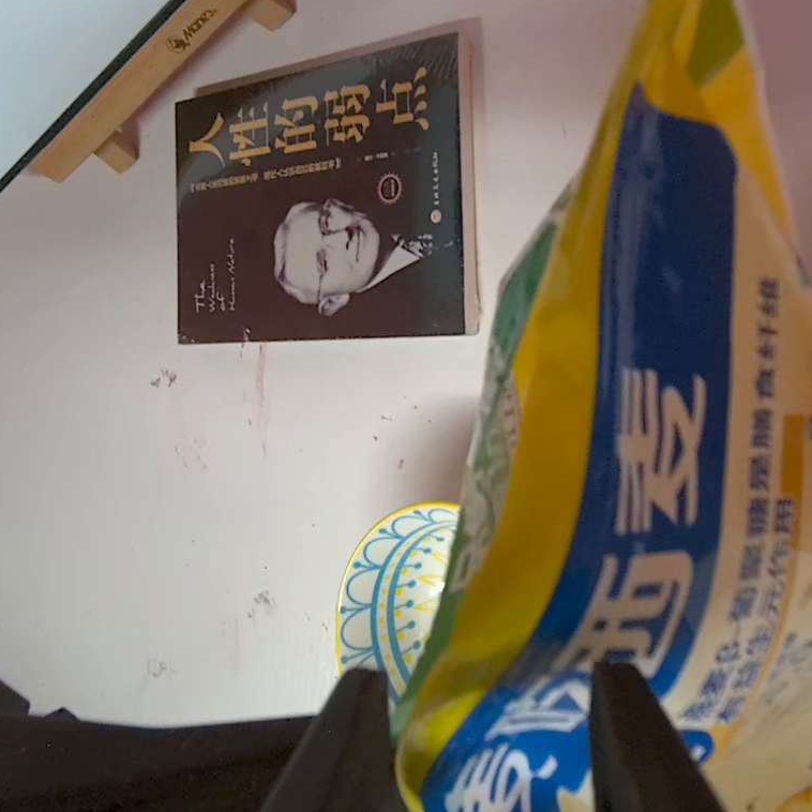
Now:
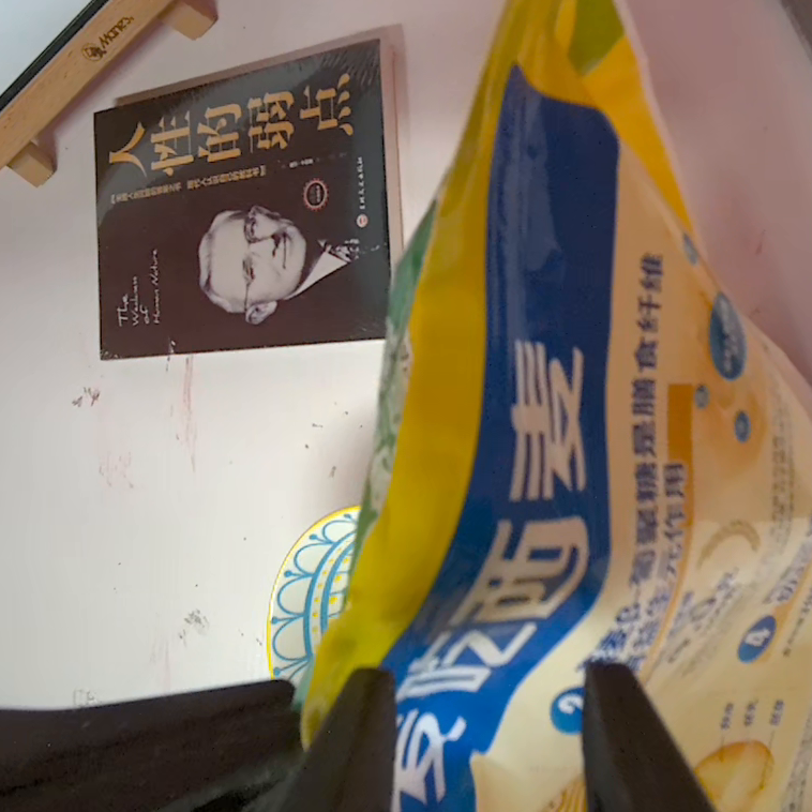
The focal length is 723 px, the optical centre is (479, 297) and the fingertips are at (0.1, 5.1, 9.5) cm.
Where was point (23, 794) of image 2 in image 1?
out of view
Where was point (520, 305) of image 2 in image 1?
[630, 331]
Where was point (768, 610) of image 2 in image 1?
out of view
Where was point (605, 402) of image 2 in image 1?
[726, 434]
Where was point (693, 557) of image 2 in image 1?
[796, 596]
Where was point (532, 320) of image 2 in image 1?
[642, 346]
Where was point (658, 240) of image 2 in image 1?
[772, 262]
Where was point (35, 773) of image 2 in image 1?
[137, 794]
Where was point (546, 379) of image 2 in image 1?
[657, 408]
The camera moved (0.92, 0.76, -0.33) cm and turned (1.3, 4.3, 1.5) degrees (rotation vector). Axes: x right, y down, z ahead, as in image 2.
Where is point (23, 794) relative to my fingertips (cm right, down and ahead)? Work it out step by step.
In image 1: out of view, so can't triangulate
Estimated depth ~ 9.6 cm
Right of the camera ~ -6.1 cm
Down from the camera ~ 6.2 cm
From the fingertips = (right, down, depth) - fingertips = (-6.1, 6.2, 9.6) - (0.1, 5.1, 9.5) = (-6.2, 1.1, 0.1) cm
Would closing now pinch that exact spot? no
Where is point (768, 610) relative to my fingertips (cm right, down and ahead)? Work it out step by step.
In image 1: out of view, so can't triangulate
Estimated depth ~ 15.3 cm
Right of the camera ~ 6.1 cm
Down from the camera ~ 6.2 cm
From the fingertips = (right, down, depth) - fingertips = (6.1, 6.2, 15.3) - (0.1, 5.1, 9.5) = (6.0, 1.1, 5.8) cm
Would closing now pinch that exact spot? no
